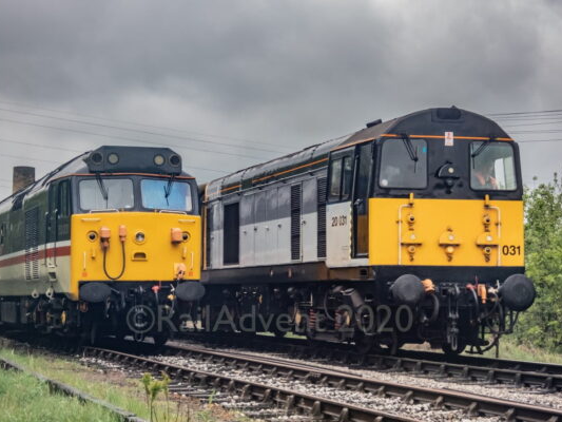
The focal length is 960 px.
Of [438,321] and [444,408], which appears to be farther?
[438,321]

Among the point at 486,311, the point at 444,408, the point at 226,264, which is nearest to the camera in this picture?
the point at 444,408

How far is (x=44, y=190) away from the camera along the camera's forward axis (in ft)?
65.2

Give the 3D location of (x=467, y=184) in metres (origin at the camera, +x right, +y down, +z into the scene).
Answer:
(3.21, -0.46, 16.47)

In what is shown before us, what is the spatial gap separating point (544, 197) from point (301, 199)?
52.6ft

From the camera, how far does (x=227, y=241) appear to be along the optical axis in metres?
23.9

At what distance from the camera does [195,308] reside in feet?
81.4

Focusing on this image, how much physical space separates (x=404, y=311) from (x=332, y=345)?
392 cm

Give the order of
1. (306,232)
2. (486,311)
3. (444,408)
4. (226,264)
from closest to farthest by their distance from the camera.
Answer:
1. (444,408)
2. (486,311)
3. (306,232)
4. (226,264)

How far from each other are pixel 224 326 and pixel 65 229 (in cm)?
786

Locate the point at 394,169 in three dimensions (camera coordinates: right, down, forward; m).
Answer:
(1.92, -0.70, 16.17)

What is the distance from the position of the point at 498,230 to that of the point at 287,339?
794 centimetres

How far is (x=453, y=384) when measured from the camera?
551 inches

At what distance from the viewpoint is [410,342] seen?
1686cm

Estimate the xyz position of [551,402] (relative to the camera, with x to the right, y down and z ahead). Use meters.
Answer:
(3.41, 2.41, 12.08)

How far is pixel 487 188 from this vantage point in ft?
54.4

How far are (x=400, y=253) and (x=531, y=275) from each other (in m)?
11.2

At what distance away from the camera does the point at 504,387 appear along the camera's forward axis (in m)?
13.8

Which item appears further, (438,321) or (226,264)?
(226,264)

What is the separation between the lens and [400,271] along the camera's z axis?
15.9 m

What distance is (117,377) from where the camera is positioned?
15242 mm

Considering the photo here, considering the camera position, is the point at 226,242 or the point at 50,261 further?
the point at 226,242

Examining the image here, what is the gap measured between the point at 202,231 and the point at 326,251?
319 inches
